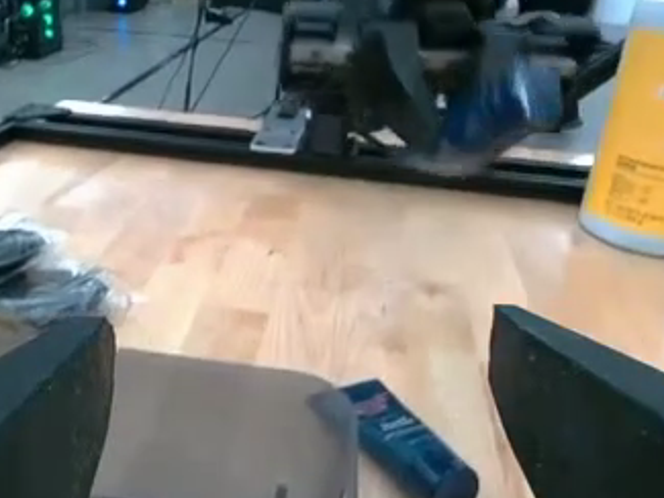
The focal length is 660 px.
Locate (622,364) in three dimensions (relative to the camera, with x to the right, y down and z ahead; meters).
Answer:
(0.036, 0.014, 0.089)

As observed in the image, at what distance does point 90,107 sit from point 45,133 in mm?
111

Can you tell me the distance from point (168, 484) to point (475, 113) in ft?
0.737

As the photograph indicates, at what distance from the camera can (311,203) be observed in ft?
2.107

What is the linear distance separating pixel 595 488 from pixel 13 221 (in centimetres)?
55.1

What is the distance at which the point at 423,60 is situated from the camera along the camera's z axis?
0.388 m

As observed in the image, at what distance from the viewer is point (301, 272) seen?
0.517 meters

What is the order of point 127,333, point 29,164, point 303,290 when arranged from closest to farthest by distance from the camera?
point 127,333, point 303,290, point 29,164

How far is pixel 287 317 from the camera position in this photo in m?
0.459

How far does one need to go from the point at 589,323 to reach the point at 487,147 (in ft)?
0.739

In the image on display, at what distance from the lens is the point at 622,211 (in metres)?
0.609

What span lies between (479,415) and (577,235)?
11.67 inches

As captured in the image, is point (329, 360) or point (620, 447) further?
point (329, 360)

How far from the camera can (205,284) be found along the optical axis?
48.5 cm

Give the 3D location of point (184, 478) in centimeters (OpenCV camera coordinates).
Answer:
(-6.8, 10.5, 30.2)

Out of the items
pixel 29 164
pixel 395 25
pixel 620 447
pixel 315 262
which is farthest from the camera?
pixel 29 164

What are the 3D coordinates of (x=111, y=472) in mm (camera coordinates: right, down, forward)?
(-103, 104, 302)

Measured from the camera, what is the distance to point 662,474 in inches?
2.95

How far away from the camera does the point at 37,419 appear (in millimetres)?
72

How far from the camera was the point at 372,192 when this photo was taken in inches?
26.72

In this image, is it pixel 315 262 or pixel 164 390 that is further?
pixel 315 262

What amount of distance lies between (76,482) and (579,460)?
2.53 inches
